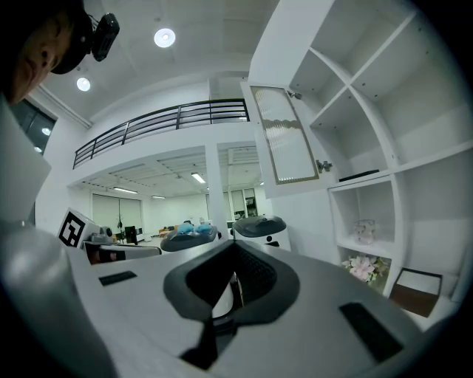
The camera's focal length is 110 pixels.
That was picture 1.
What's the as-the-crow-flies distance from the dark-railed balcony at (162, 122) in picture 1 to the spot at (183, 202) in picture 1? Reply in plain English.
Somewhere around 13.7 ft.
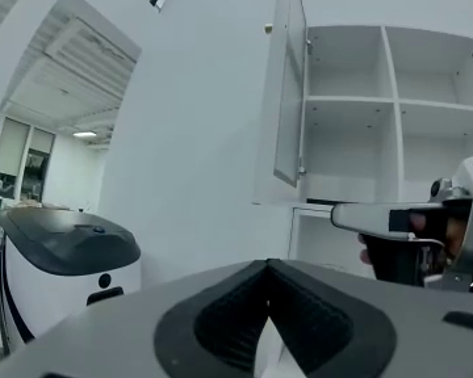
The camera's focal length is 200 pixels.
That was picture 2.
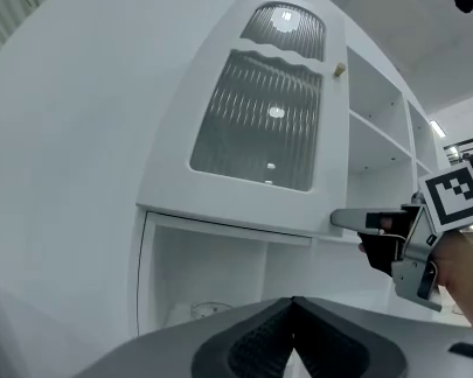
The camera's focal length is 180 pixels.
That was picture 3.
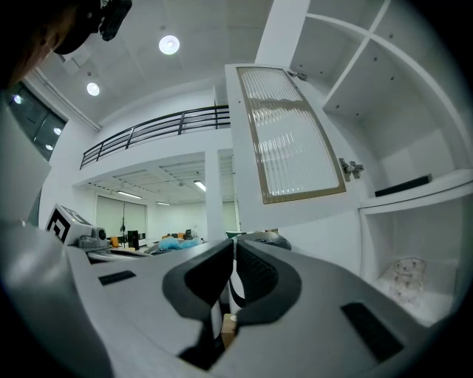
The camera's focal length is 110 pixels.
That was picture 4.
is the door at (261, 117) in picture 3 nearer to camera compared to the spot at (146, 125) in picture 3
Yes
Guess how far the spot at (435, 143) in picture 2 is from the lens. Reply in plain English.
About 1.7 ft.
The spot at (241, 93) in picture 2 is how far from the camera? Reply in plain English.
Close to 2.9 ft.
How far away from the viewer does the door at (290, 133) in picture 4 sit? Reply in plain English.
I'd say 0.8 ft.
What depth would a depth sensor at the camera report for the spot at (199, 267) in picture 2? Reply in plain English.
Close to 2.9 ft.
